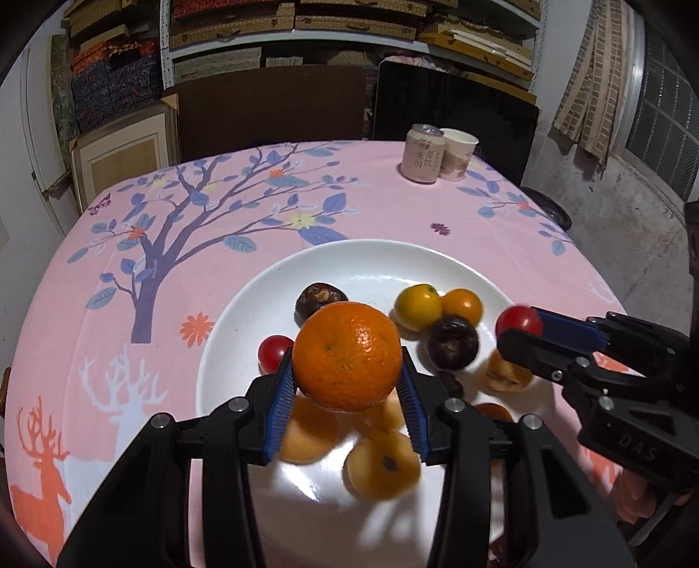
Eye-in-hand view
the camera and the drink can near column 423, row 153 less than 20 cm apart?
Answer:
no
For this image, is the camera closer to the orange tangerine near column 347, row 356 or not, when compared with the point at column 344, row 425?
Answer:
yes
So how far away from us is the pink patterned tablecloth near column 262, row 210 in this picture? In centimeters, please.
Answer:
32.3 cm, roughly.
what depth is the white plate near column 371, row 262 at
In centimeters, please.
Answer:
Roughly 23.9 cm from the viewpoint.
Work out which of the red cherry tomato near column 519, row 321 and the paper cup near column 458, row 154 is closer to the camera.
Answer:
It looks like the red cherry tomato is nearer.
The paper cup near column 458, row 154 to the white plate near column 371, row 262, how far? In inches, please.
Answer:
Just about 11.7 in.
